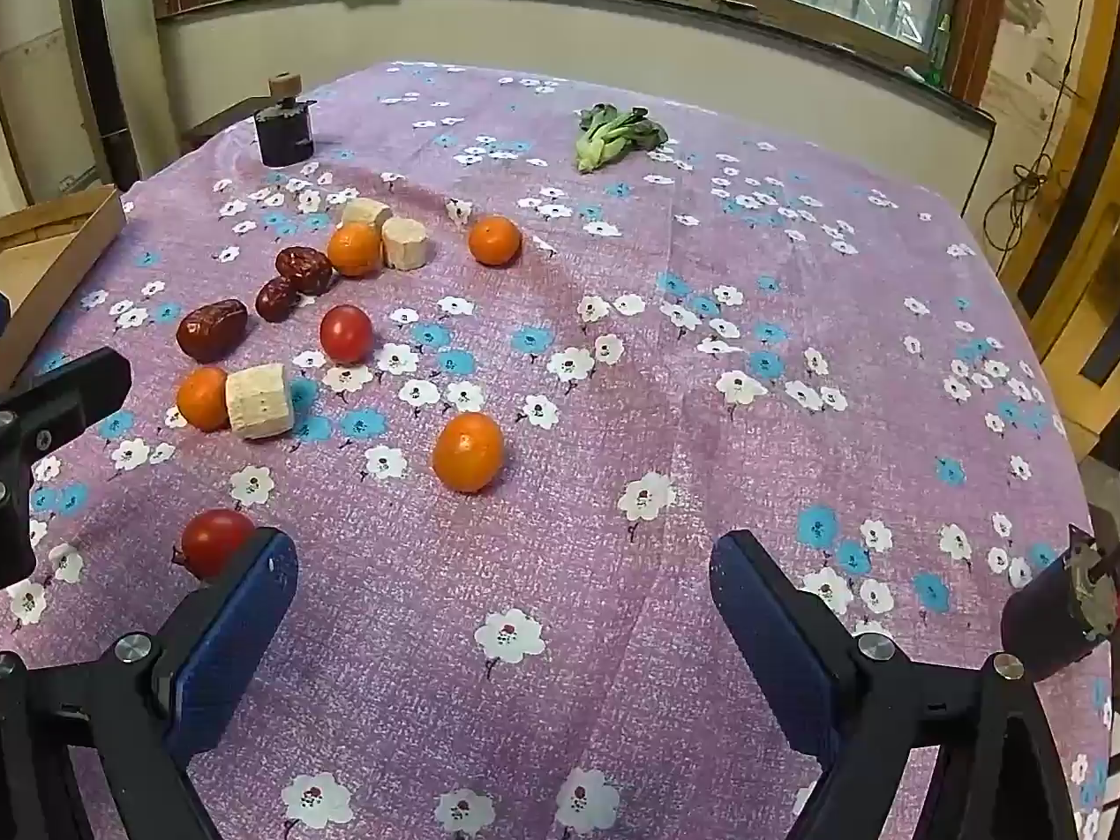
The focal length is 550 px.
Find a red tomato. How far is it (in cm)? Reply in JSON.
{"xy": [346, 333], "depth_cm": 28.1}
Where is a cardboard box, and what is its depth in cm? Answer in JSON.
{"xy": [52, 234], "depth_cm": 38.0}
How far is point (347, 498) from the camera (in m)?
0.233
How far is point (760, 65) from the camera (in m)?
1.052
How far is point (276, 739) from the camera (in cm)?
15.5
